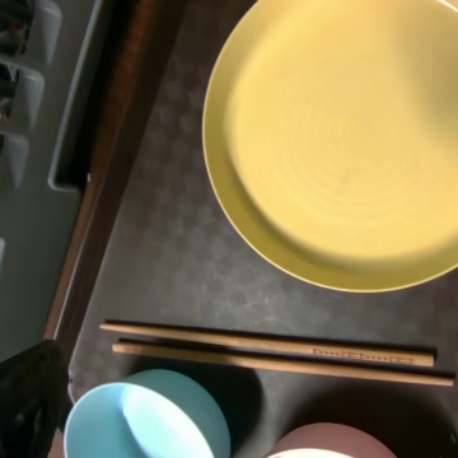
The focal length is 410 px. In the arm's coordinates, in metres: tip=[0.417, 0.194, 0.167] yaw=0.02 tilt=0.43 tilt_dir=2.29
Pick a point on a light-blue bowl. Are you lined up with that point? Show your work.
Light-blue bowl: at (148, 415)
Where the gripper would land: (344, 257)
Offset right in the picture: about -0.149 m
Offset up in the picture: about -0.133 m
Picture right, in the arm's axes = (cos(yaw), sin(yaw)) = (cos(0.02), sin(0.02)) = (1.000, 0.020)
Picture up, in the arm's axes = (-sin(yaw), cos(yaw)) = (-0.020, 1.000)
Move = offset right * picture right + offset up * picture up = -0.149 * (1.000, 0.020) + (-0.133) * (-0.020, 1.000) = (-0.146, -0.136) m
New position = tip + move = (0.417, 0.194) + (-0.146, -0.136) = (0.271, 0.058) m
Length of the move = sqrt((-0.146)^2 + (-0.136)^2) = 0.200 m
Lined up (within 0.02 m)? 0.200 >= 0.02, so no
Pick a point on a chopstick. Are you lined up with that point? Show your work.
Chopstick: at (215, 337)
Where the gripper would land: (344, 257)
Offset right in the picture: about -0.089 m
Offset up in the picture: about -0.062 m
Picture right, in the arm's axes = (cos(yaw), sin(yaw)) = (cos(0.02), sin(0.02)) = (1.000, 0.020)
Picture up, in the arm's axes = (-sin(yaw), cos(yaw)) = (-0.020, 1.000)
Move = offset right * picture right + offset up * picture up = -0.089 * (1.000, 0.020) + (-0.062) * (-0.020, 1.000) = (-0.088, -0.064) m
New position = tip + move = (0.417, 0.194) + (-0.088, -0.064) = (0.329, 0.130) m
Length of the move = sqrt((-0.088)^2 + (-0.064)^2) = 0.109 m
Lined up (within 0.02 m)? 0.109 >= 0.02, so no
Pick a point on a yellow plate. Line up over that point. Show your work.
Yellow plate: at (377, 106)
Where the gripper would land: (344, 257)
Offset right in the picture: about 0.017 m
Offset up in the picture: about 0.091 m
Picture right, in the arm's axes = (cos(yaw), sin(yaw)) = (cos(0.02), sin(0.02)) = (1.000, 0.020)
Picture up, in the arm's axes = (-sin(yaw), cos(yaw)) = (-0.020, 1.000)
Move = offset right * picture right + offset up * picture up = 0.017 * (1.000, 0.020) + 0.091 * (-0.020, 1.000) = (0.015, 0.091) m
New position = tip + move = (0.417, 0.194) + (0.015, 0.091) = (0.432, 0.285) m
Length of the move = sqrt(0.015^2 + 0.091^2) = 0.092 m
Already lined up (within 0.02 m)? 0.092 >= 0.02, so no
